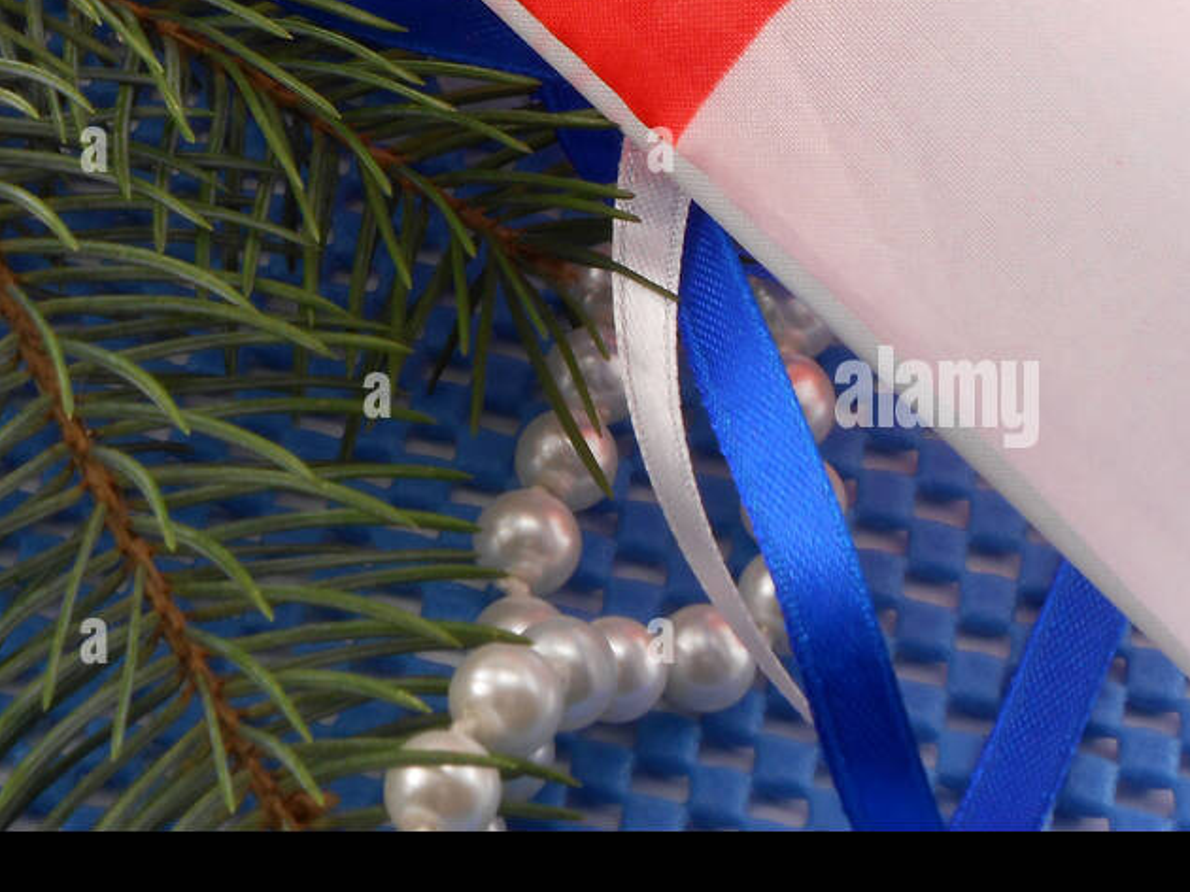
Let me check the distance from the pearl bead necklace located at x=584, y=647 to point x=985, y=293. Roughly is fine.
0.05 meters
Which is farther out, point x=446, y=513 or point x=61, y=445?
point x=446, y=513
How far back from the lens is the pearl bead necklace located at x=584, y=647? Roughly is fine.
0.28 meters
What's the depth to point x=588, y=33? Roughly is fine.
0.26 meters
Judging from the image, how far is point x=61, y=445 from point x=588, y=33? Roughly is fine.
0.05 meters
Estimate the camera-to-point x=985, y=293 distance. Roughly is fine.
0.25 meters
